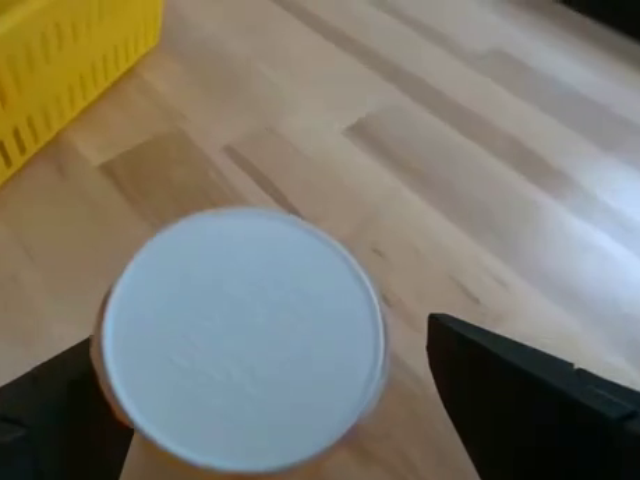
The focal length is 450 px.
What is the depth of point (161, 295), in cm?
7.1
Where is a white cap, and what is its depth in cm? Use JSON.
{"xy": [243, 330], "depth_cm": 6.9}
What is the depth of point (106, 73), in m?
0.181
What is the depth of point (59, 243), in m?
0.153
